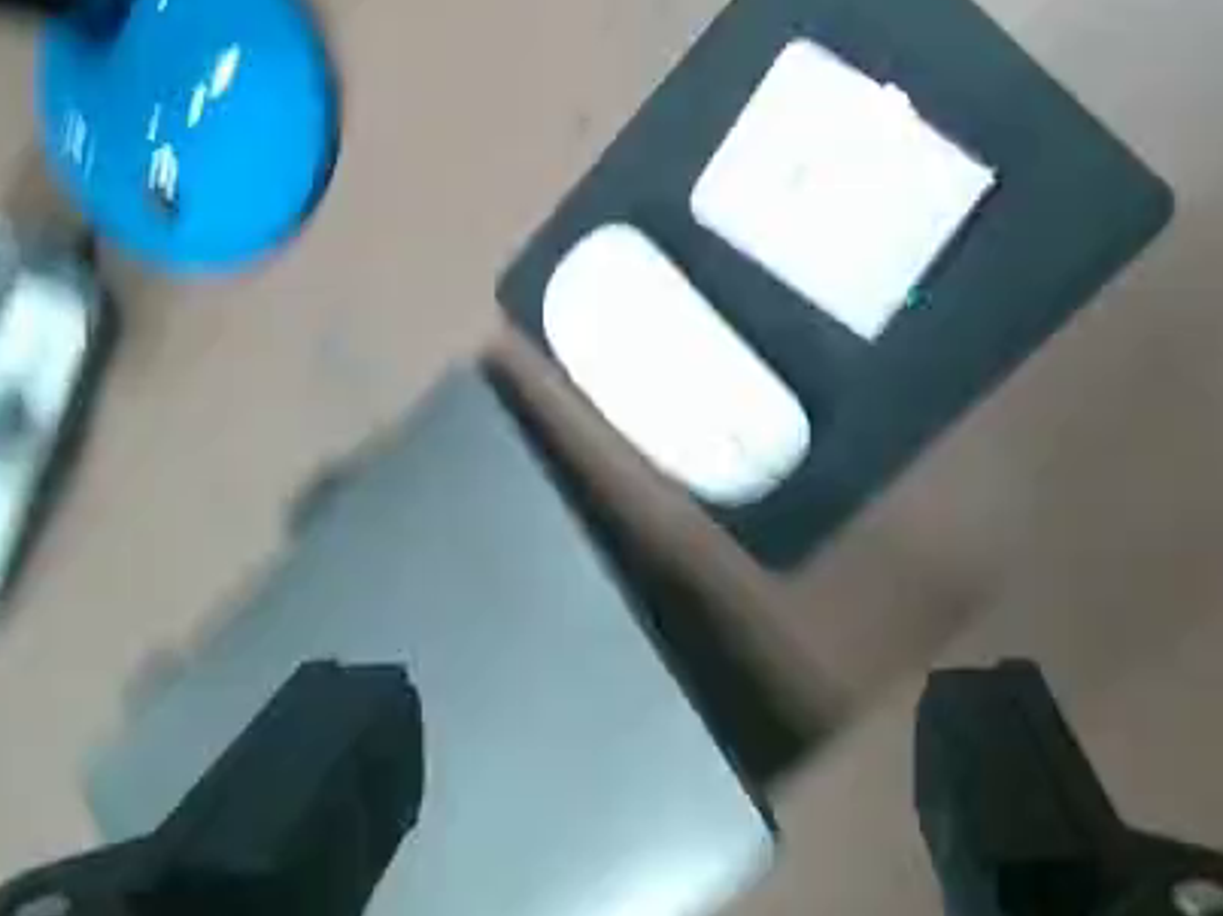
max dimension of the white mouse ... 11.8 centimeters.
